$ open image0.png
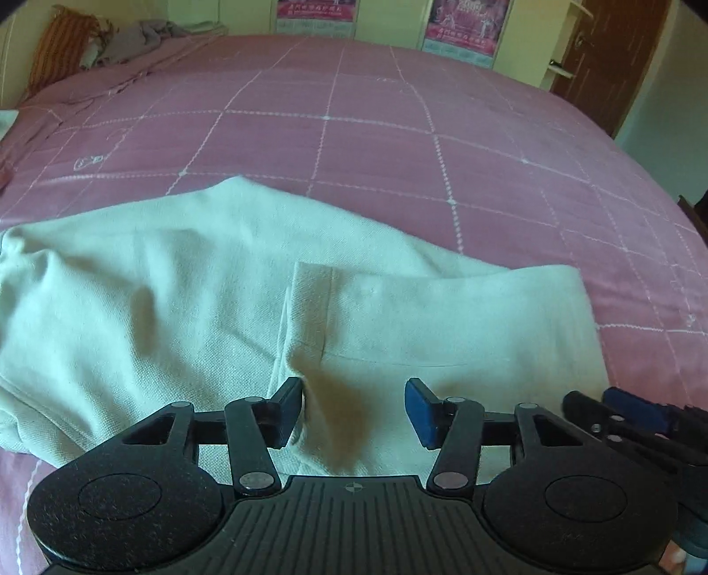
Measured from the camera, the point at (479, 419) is 90 millimeters away.
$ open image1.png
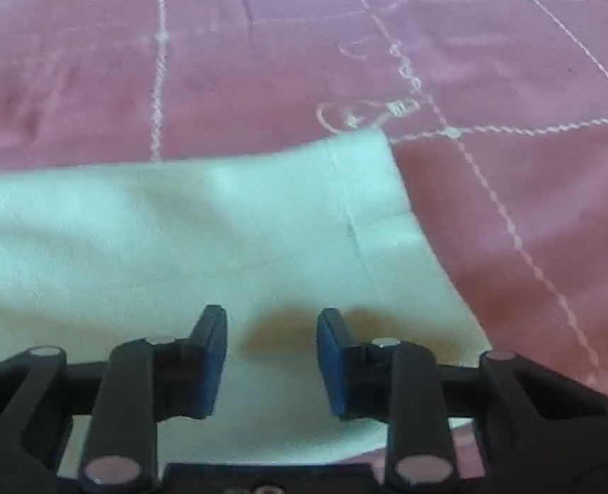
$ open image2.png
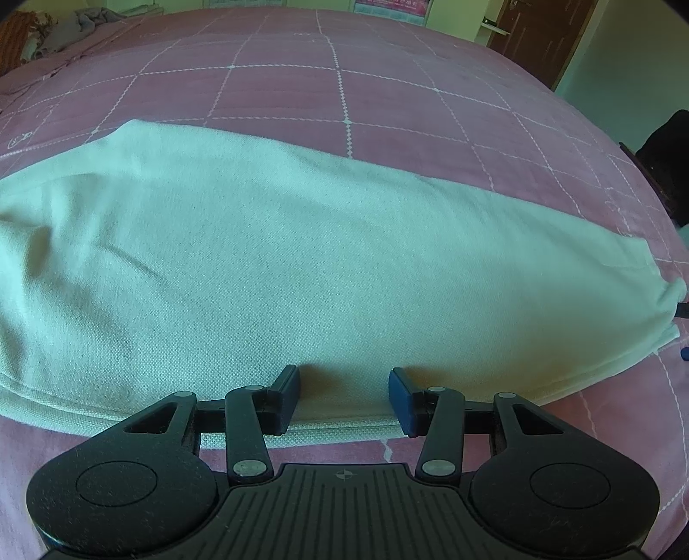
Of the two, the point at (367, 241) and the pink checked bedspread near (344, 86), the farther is the pink checked bedspread near (344, 86).
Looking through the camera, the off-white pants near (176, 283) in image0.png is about 221 millimeters away.
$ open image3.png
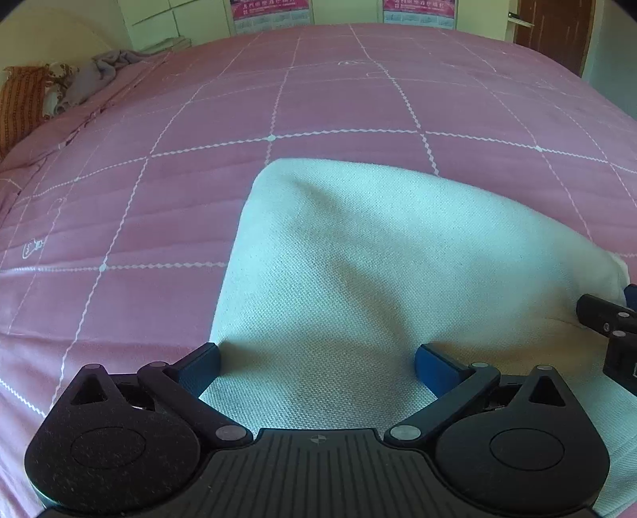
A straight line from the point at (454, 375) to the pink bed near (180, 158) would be 341 millimeters long.
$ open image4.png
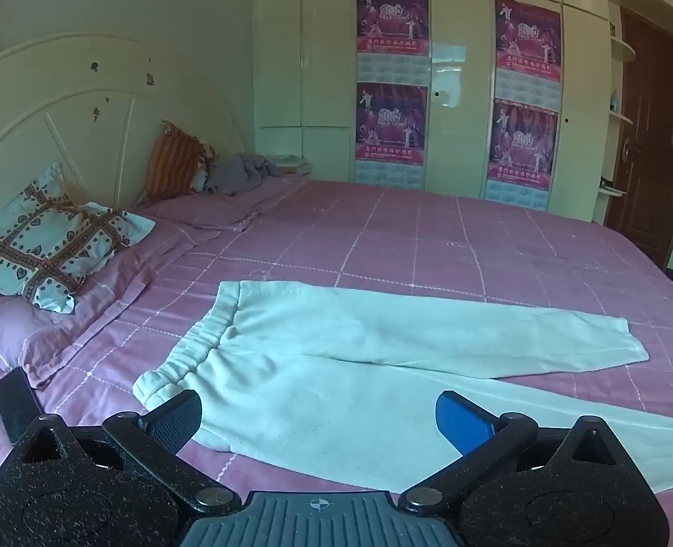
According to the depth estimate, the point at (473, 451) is 76 millimeters from the camera.
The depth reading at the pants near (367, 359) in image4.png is 512 millimeters.
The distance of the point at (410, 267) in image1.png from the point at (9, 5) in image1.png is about 362 millimeters.
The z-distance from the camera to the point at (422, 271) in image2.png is 206 millimeters.
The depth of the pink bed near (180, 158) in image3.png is 303 millimeters.
